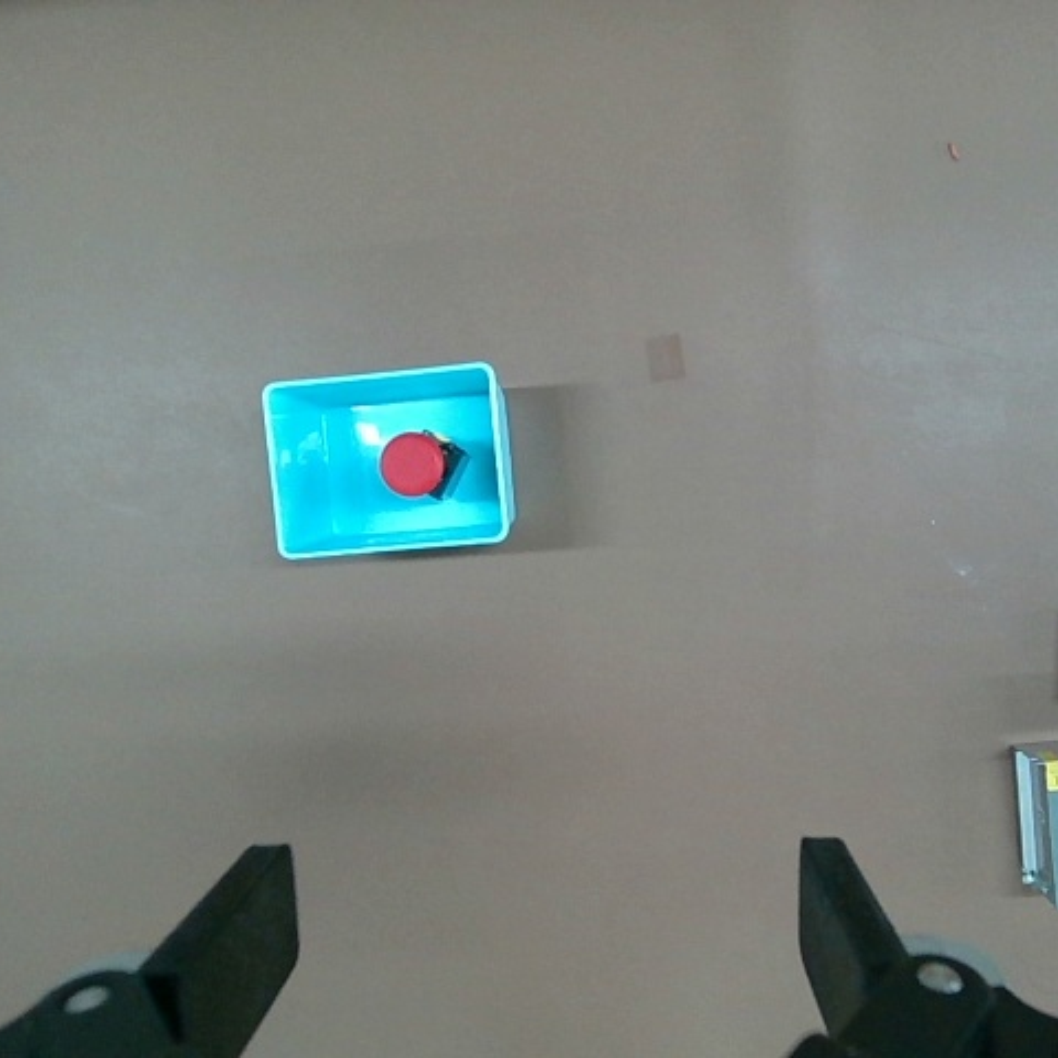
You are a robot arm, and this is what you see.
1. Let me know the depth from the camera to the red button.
0.502 m
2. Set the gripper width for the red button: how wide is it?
0.039 m
